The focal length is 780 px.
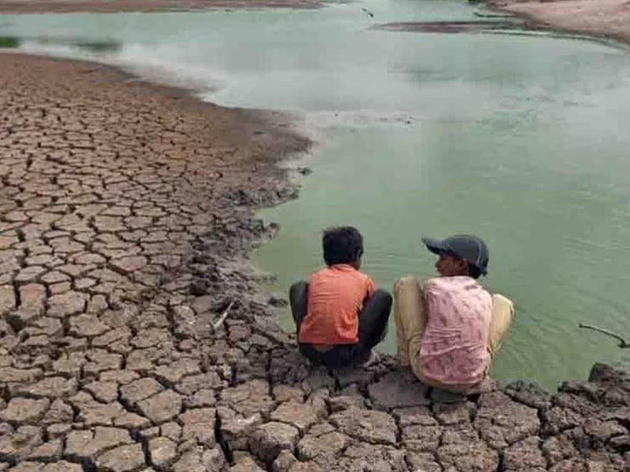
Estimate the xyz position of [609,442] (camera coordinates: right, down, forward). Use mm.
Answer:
(1399, 984, 3700)

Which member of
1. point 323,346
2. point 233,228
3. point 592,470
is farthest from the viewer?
point 233,228

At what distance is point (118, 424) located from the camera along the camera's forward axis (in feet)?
12.7

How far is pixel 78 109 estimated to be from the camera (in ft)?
38.3

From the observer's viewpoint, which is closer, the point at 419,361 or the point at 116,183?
the point at 419,361

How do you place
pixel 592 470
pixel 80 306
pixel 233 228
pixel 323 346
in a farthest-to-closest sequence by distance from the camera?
pixel 233 228, pixel 80 306, pixel 323 346, pixel 592 470

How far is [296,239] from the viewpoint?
693 cm

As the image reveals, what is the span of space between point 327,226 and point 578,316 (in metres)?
2.59

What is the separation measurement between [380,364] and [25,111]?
868cm

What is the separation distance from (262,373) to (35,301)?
1.82 m

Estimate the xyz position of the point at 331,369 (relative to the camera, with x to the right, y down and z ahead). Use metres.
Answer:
(0.09, 0.74, 4.32)

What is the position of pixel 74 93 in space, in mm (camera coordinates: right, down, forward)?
(-4029, -2389, 13189)

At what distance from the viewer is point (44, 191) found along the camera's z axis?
24.9 ft

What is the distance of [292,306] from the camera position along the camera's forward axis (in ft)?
14.4

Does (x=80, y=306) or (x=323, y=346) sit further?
(x=80, y=306)

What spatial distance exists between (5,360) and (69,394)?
58 cm

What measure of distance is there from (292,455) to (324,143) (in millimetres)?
7312

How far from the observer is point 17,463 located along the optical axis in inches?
141

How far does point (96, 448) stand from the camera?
3.67 m

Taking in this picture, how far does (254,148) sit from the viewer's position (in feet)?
32.4

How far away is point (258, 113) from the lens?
40.3 ft

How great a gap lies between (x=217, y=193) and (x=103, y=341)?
3235mm

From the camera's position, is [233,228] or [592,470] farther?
[233,228]
